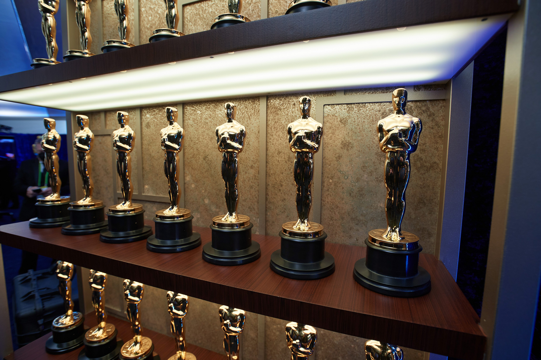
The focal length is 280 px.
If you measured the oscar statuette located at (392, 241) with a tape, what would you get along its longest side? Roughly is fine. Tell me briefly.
14 inches, roughly.
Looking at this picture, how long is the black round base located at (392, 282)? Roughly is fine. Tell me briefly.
It's 5 inches long.
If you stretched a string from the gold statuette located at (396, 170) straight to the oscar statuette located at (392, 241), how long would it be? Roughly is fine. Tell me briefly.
Estimated: 5 inches.
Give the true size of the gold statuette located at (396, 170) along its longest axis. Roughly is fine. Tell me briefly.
Around 11 inches, longest side.
